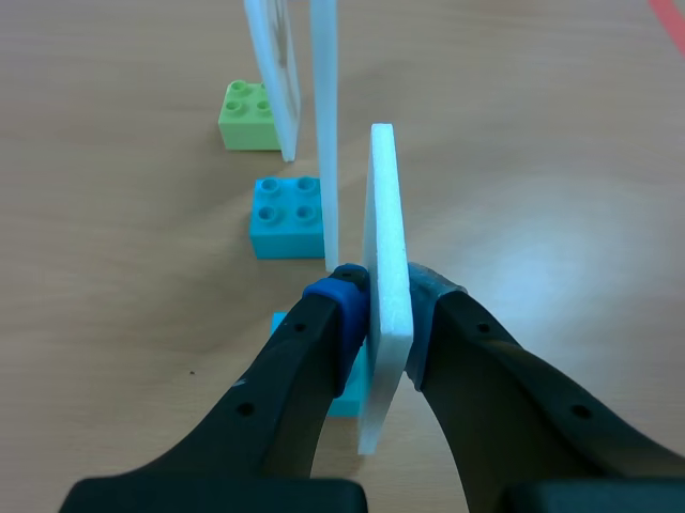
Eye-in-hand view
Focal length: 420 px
Is the distance from the camera to the spot at pixel (379, 115) greater than the distance to the spot at pixel (65, 233)? True or false? Answer: true
Distance from camera: which is greater, the spot at pixel (162, 426) or the spot at pixel (477, 183)? Use a full sentence. Answer: Comparing the spot at pixel (162, 426) with the spot at pixel (477, 183), the object at greater depth is the spot at pixel (477, 183).
Which sits in front relative to the camera, the spot at pixel (293, 463) or the spot at pixel (212, 278)? Use a full sentence. Answer: In this photo, of the spot at pixel (293, 463) and the spot at pixel (212, 278), the one closer to the camera is the spot at pixel (293, 463).
Could you tell me how far apart the spot at pixel (379, 115) and the spot at pixel (212, 278) really are? Use a full sentence. Answer: The actual distance between the spot at pixel (379, 115) and the spot at pixel (212, 278) is close to 5.1 in.
